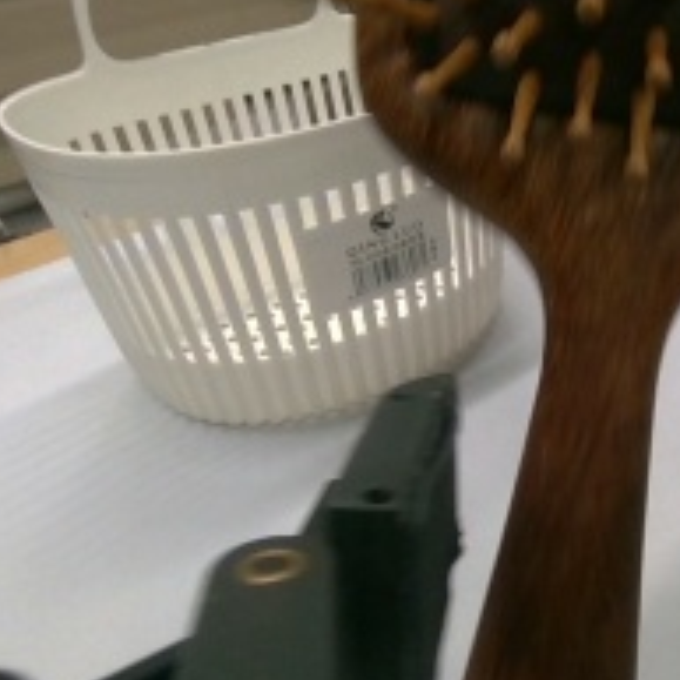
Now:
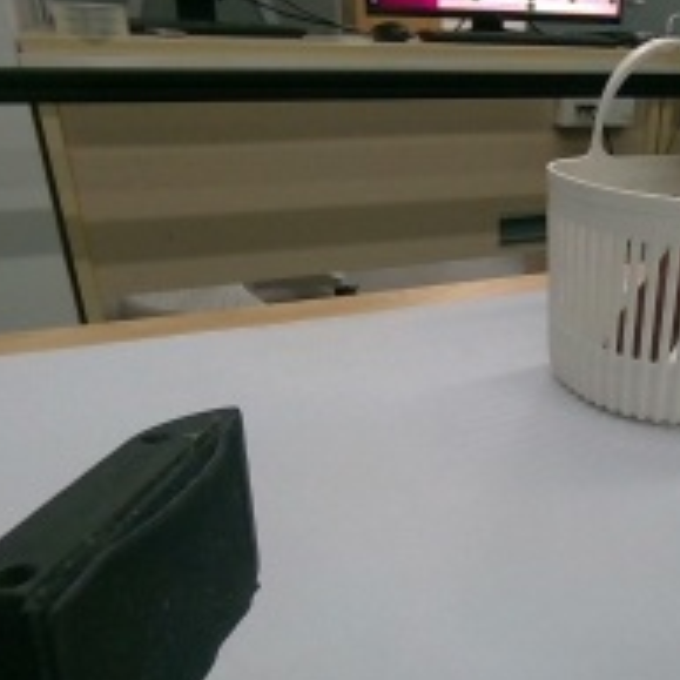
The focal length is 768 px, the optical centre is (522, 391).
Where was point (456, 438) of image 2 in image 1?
out of view
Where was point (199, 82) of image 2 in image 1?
out of view
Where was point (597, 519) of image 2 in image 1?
[136, 620]
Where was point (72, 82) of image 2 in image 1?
out of view
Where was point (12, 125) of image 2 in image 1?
out of view
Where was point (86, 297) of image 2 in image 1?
out of view
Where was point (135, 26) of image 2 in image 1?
out of view
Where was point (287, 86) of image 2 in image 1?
out of view
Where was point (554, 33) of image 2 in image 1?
out of view
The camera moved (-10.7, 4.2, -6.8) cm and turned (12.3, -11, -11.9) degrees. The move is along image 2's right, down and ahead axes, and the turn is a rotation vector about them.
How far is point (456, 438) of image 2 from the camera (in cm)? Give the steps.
Match in image 1: out of view, so can't triangulate
Depth by eye ≈ 32.8 cm
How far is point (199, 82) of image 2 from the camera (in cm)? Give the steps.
Match in image 1: out of view, so can't triangulate
Depth by eye ≈ 99.1 cm
